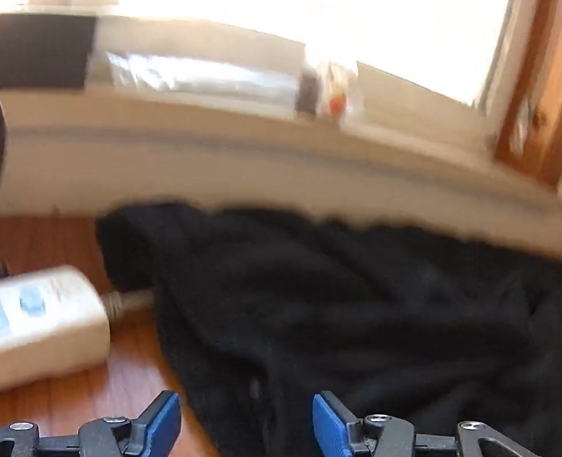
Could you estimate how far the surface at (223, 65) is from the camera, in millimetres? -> It's about 342 millimetres away.
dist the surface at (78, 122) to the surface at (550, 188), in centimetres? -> My estimate is 68.4 centimetres.
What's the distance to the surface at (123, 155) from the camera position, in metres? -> Approximately 0.321 metres.
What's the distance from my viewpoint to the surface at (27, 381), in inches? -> It's roughly 6.4 inches from the lens.
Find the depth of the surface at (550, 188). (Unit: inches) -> 24.1 inches or so.
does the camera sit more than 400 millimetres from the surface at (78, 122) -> no
